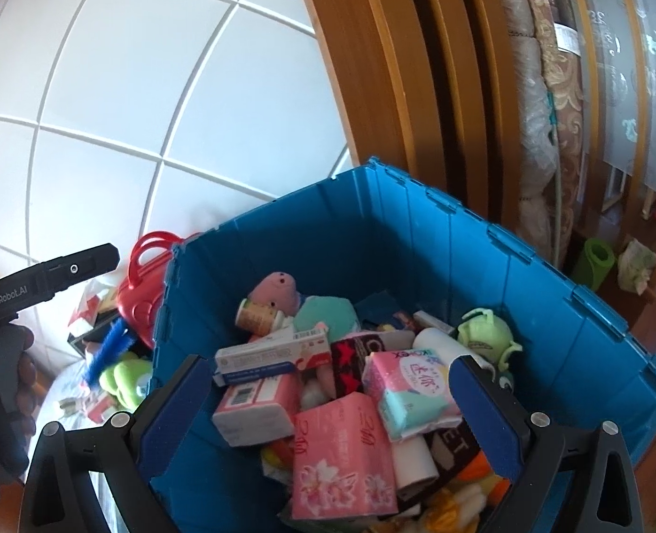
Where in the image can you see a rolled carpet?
(547, 140)

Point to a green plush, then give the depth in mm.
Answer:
[124, 380], 537 mm

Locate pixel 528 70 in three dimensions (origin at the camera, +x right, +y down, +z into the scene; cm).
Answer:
(57.6, -57.1, 54.0)

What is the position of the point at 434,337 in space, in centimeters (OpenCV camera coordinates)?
(12.1, 8.0, 30.7)

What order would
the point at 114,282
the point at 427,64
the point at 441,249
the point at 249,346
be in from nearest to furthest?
the point at 249,346 < the point at 441,249 < the point at 427,64 < the point at 114,282

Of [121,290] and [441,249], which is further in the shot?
[121,290]

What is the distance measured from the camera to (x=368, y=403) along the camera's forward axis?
0.802 ft

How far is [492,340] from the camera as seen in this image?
0.874ft

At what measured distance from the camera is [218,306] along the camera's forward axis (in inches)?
19.63

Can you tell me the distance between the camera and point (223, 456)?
0.255 meters

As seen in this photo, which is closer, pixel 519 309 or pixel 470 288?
pixel 519 309

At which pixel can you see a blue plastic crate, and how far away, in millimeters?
[430,234], 399 millimeters

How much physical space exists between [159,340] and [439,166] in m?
0.658

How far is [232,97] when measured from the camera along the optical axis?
56.5cm

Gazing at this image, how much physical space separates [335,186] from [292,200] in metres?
0.086

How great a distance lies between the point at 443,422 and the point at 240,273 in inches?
17.56

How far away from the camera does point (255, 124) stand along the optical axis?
0.617 metres

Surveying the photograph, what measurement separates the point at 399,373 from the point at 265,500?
233mm

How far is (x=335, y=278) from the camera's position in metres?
0.615

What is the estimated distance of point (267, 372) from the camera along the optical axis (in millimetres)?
322
